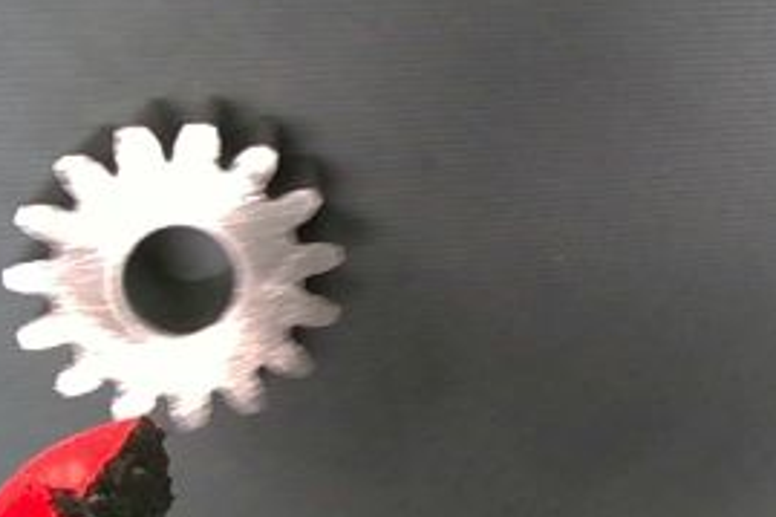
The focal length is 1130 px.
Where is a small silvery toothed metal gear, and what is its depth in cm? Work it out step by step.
Location: (174, 275)
Edges: (47, 247), (330, 301)
Size in pixels = √((330 − 47)² + (301 − 247)²) = 288 px
True size ≈ 3.7 cm
Distance = focal length × true size ÷ size in pixels = 1130 × 3.7 ÷ 288 = 14.5 cm
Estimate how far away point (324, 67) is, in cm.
16.3
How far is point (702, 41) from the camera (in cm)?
17.4
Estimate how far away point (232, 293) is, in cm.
15.1
